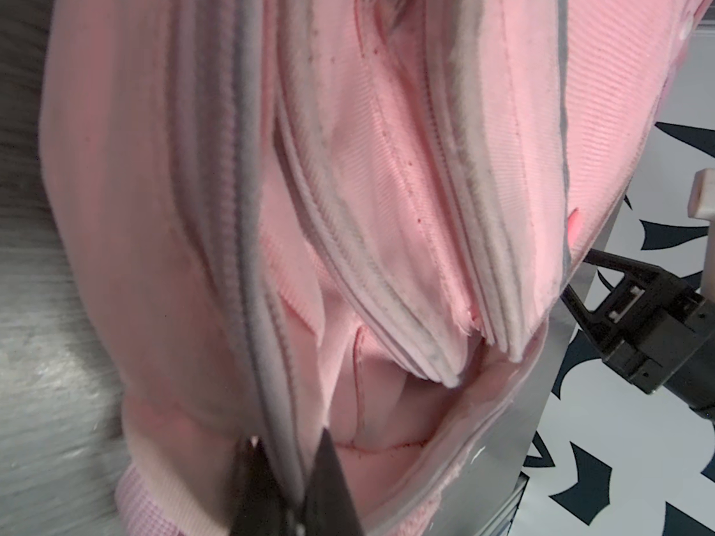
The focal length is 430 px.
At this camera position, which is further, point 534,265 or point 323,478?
point 534,265

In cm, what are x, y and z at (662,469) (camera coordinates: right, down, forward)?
(43.0, 26.6, 74.2)

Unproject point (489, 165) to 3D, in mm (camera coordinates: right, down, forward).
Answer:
(28, -21, 96)

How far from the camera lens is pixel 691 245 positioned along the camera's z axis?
0.71m

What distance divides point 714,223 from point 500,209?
27.0 cm

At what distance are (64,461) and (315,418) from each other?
0.09m

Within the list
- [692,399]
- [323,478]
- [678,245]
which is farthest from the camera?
[678,245]

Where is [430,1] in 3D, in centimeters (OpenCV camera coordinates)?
(1.3, -4.4, 7.3)

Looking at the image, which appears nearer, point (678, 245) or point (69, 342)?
point (69, 342)

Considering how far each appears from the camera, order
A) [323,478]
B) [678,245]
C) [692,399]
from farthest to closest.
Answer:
[678,245] → [692,399] → [323,478]

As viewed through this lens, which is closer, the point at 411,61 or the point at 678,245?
the point at 411,61

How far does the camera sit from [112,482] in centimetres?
13.9

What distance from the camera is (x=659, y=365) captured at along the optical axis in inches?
11.70

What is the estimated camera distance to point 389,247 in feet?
0.33

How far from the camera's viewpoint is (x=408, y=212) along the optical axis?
0.337 feet

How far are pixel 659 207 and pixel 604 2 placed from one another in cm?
69.6

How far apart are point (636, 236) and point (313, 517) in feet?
2.63

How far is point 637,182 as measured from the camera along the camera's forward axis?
0.74 metres

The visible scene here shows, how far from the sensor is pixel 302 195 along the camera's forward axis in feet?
0.26

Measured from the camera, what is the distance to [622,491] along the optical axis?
2.526ft

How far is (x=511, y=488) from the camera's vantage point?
2.452 feet

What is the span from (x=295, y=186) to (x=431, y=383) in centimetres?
8.2

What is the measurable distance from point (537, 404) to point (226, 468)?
69.1cm
